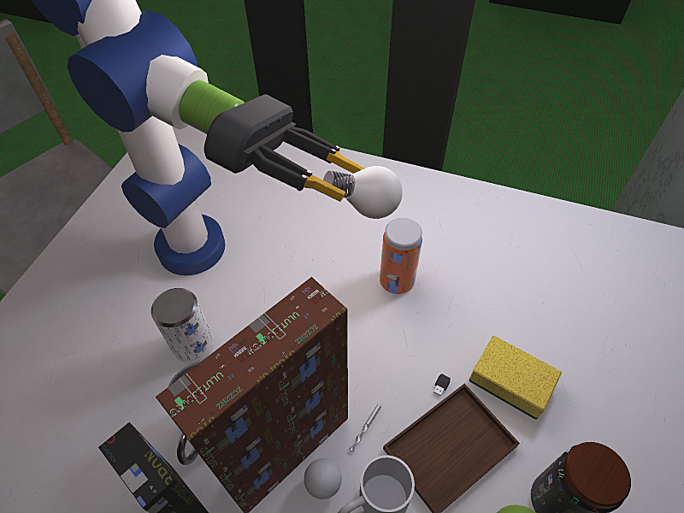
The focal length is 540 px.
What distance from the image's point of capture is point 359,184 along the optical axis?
556 mm

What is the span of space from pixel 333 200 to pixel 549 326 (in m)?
0.454

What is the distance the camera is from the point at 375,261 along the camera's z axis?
3.148ft

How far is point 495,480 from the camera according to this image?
73.8 centimetres

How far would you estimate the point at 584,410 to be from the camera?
0.794m

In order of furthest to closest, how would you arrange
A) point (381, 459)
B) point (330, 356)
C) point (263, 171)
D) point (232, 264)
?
1. point (232, 264)
2. point (381, 459)
3. point (330, 356)
4. point (263, 171)

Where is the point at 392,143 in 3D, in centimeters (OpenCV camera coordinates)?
(17.9, -40.5, 191.7)

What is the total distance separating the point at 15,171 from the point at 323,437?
4.448 feet

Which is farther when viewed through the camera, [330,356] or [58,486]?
[58,486]

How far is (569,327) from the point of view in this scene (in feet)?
2.878

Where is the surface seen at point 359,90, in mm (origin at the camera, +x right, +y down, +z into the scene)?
(83, -789, 2543)

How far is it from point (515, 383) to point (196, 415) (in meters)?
0.491

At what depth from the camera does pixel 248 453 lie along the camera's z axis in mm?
581

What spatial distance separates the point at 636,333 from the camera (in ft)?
2.850

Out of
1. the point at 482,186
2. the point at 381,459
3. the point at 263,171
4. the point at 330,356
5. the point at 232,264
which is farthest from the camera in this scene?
the point at 482,186

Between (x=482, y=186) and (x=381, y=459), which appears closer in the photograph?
(x=381, y=459)

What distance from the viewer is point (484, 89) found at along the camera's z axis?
2.538m

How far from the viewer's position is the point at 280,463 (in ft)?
2.254

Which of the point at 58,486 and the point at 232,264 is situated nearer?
the point at 58,486

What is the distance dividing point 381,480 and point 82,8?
671mm

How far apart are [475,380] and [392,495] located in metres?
0.209

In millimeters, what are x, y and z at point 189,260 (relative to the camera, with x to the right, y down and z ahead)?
(-262, 7, 921)

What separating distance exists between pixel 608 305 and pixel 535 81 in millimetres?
1966
